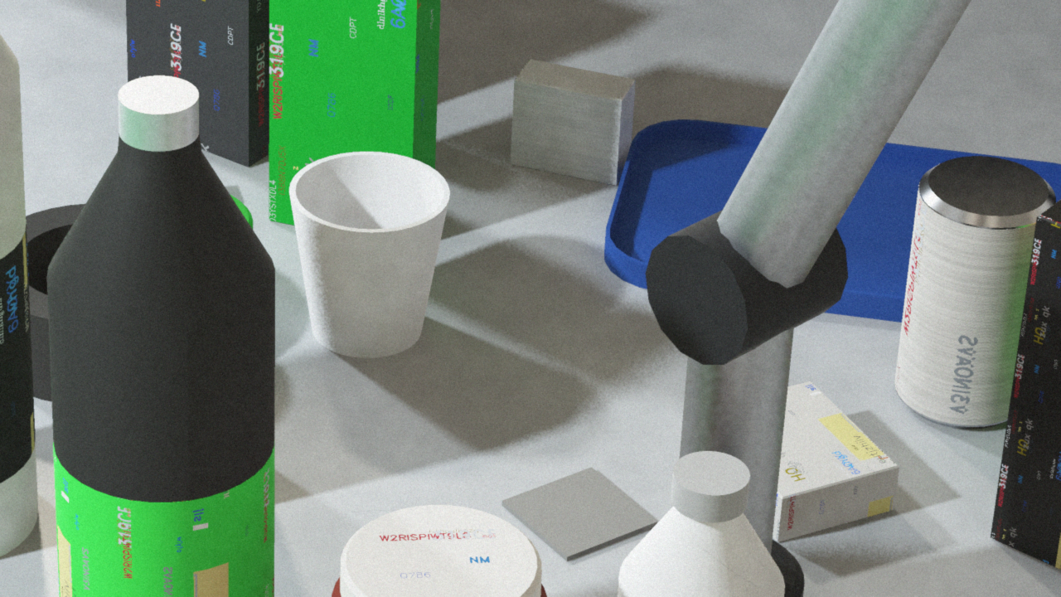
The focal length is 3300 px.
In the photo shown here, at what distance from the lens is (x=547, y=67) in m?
1.817

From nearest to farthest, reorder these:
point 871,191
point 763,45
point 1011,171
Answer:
point 1011,171, point 871,191, point 763,45

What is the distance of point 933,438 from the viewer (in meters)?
1.622

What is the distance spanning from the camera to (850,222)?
1.790 m

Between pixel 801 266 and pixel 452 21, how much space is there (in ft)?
2.174

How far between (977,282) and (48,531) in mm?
455

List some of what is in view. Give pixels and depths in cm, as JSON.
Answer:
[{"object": "can", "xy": [967, 288], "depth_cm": 158.3}, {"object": "box", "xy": [572, 121], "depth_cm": 180.5}]

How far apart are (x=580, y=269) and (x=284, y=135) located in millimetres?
171

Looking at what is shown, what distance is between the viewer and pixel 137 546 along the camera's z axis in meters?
1.294

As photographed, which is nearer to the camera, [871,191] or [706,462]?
[706,462]

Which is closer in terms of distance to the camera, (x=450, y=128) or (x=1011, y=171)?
(x=1011, y=171)

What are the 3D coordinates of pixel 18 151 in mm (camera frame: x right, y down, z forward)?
(-221, -63, 1423)

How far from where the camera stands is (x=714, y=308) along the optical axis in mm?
1358

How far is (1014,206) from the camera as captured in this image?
1573 millimetres

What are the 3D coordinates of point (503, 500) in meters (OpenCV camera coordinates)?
(-0.013, 0.095, 1.556)

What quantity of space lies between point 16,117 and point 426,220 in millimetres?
269

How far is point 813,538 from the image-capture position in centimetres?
154.6

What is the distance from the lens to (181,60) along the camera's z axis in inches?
71.26
